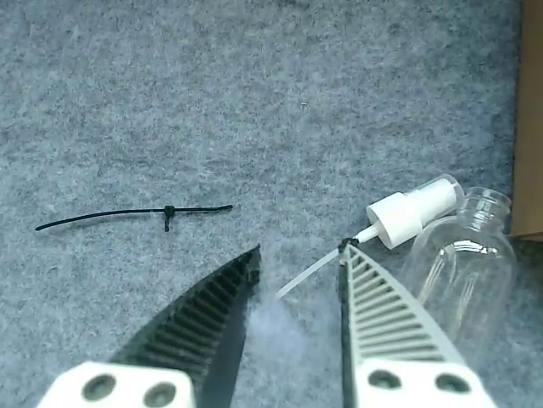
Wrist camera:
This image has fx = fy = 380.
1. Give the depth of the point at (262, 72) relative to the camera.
That's 213 millimeters.
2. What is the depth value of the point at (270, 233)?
199 millimeters, roughly.
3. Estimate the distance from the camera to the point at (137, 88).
That's 222 millimeters.
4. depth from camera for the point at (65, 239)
The depth is 214 millimeters.
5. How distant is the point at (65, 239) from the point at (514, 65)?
Just about 255 millimeters.
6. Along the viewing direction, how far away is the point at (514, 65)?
Its depth is about 195 millimeters.
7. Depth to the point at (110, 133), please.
Maybe 220 millimeters.
